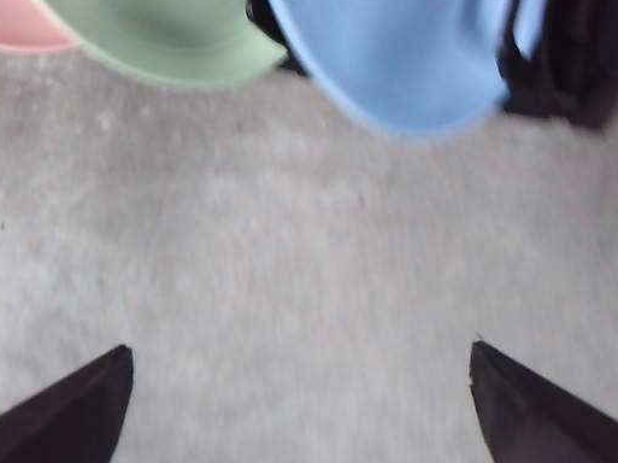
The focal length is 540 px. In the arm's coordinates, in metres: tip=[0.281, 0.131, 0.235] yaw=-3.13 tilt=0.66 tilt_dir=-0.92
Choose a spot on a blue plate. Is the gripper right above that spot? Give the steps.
Blue plate: at (388, 27)
Going straight down, the gripper lands at: (452, 332)
Error right in the image ≈ -0.010 m
Error up in the image ≈ 0.141 m
Image right, in the arm's axes = (cos(yaw), sin(yaw)) = (cos(-3.13), sin(-3.13)) = (-1.000, -0.012)
Image up, in the arm's axes = (-sin(yaw), cos(yaw)) = (0.012, -1.000)
Move = error right · image right + error up · image up = -0.010 · (-1.000, -0.012) + 0.141 · (0.012, -1.000) = (0.012, -0.141) m
New position = tip + move = (0.281, 0.131) + (0.012, -0.141) = (0.293, -0.010) m
Length of the move = √(0.012² + (-0.141)²) = 0.142 m
Lined up (within 0.02 m)? 0.142 ≥ 0.02, so no
